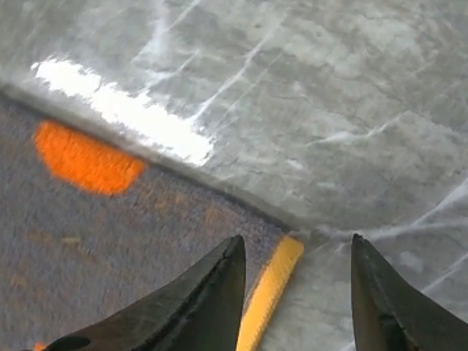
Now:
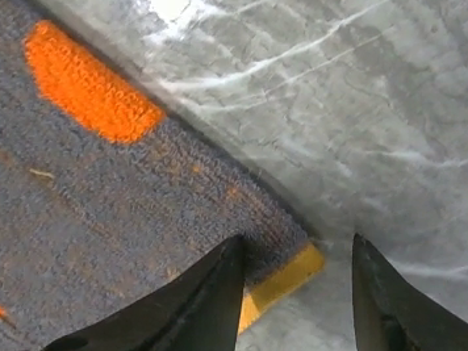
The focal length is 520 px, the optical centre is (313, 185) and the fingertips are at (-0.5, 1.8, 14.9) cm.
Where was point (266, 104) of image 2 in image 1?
[220, 132]
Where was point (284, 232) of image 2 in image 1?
[260, 231]
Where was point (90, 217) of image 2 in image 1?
[114, 266]
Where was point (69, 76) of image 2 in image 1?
[69, 154]
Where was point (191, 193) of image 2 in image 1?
[179, 221]
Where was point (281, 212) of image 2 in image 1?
[254, 217]
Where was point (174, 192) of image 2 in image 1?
[167, 224]
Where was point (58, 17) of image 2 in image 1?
[56, 117]
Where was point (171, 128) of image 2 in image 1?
[152, 172]
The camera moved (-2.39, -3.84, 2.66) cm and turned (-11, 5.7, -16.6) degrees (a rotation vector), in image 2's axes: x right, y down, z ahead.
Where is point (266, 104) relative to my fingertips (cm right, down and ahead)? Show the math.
In image 1: (220, 132)
Lens distortion: small
With the camera's turn undone = (220, 132) rotated by (11, -5.7, 16.6) degrees = (196, -8)
Shift in y = -8 - 104 = -112 px
Pixels from centre = -8 - 185 = -193 px
Depth = (focal length * move down - pixels from centre * move ahead) / shift = (520 * (-3.84) - (-193) * 2.66) / (-112) = (-1996.8 - (-513.38)) / (-112) = -1483.42 / (-112) = 13.2 cm
Right of the camera = (x - centre x) * depth / focal length = (266 - 313) * 13.2 / 520 = -1.2 cm
Down from the camera = (y - centre y) * depth / focal length = (104 - 185) * 13.2 / 520 = -2.1 cm
From the fingertips = (right, down, depth) - fingertips = (-1.2, -2.1, 13.2) - (-0.5, 1.8, 14.9) = (-0.7, -3.9, -1.7) cm
Would the fingertips close on that exact spot? no
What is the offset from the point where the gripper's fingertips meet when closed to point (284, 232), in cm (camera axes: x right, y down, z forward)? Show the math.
In image 1: (260, 231)
Lens distortion: small
With the camera's turn undone = (260, 231) rotated by (11, -5.7, 16.6) degrees = (211, 107)
Shift in y = 107 - 232 = -125 px
Pixels from centre = 107 - 185 = -78 px
Depth = (focal length * move down - pixels from centre * move ahead) / shift = (520 * (-3.84) - (-78) * 2.66) / (-125) = (-1996.8 - (-207.48)) / (-125) = -1789.32 / (-125) = 14.3 cm
Right of the camera = (x - centre x) * depth / focal length = (284 - 313) * 14.3 / 520 = -0.8 cm
Down from the camera = (y - centre y) * depth / focal length = (232 - 185) * 14.3 / 520 = 1.3 cm
From the fingertips = (right, down, depth) - fingertips = (-0.8, 1.3, 14.3) - (-0.5, 1.8, 14.9) = (-0.3, -0.5, -0.6) cm
Would the fingertips close on that exact spot? yes
